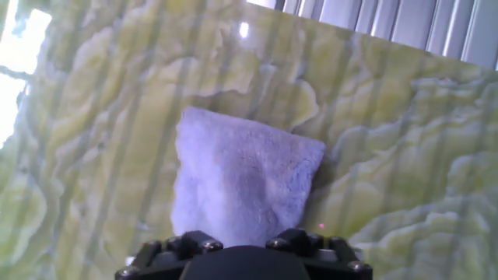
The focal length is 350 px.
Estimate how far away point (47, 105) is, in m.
0.367
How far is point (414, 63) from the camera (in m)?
0.374
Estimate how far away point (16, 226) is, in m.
0.361
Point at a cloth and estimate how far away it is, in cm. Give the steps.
Location: (250, 163)
Opposite edges: (179, 169), (306, 200)
Size in the image = √((306 - 179)² + (200 - 169)²) = 131 px
Actual size ≈ 13.0 cm
Depth = focal length × actual size / size in the image = 350 × 13.0 / 131 = 34.7 cm
